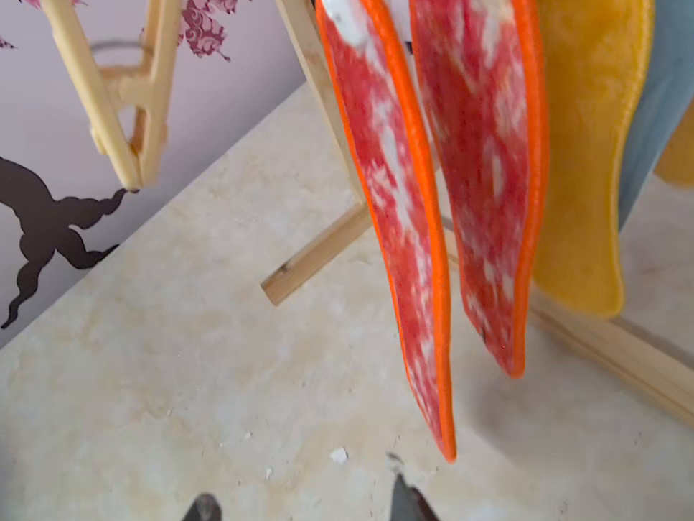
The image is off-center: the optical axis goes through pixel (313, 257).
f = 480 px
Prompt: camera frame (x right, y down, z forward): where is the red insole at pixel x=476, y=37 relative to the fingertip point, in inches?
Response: [2.3, -4.5, 2.7]

